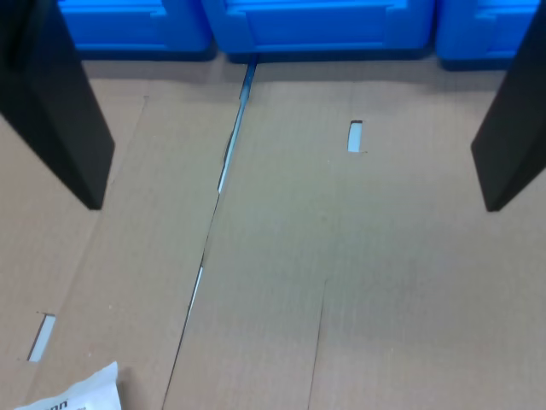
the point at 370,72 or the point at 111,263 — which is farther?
the point at 370,72

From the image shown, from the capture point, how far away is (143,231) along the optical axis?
1.085 ft

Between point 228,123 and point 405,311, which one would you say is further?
point 228,123

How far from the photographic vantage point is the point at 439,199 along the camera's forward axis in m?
0.313

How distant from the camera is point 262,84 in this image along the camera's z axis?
1.276 feet

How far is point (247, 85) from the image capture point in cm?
39.1

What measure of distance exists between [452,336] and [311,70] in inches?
8.46

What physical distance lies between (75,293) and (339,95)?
0.216 metres

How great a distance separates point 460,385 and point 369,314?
54 mm

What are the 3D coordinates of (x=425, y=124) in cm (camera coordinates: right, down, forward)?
(9.8, -5.2, 34.6)

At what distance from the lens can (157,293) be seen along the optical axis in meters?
0.305

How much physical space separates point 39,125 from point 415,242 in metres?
0.243

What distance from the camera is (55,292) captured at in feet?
1.032

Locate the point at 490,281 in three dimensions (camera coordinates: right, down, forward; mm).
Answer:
(113, 41, 281)

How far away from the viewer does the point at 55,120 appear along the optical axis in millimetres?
92

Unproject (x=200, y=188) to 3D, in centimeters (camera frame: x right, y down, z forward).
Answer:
(-4.9, -1.0, 34.3)

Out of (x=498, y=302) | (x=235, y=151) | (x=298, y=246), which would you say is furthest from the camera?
(x=235, y=151)

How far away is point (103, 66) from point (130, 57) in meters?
0.023

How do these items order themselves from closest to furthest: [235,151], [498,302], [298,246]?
1. [498,302]
2. [298,246]
3. [235,151]

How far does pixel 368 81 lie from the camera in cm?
37.5

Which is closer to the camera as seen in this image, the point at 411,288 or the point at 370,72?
the point at 411,288

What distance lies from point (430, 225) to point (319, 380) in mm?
109

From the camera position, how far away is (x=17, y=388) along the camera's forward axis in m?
0.285
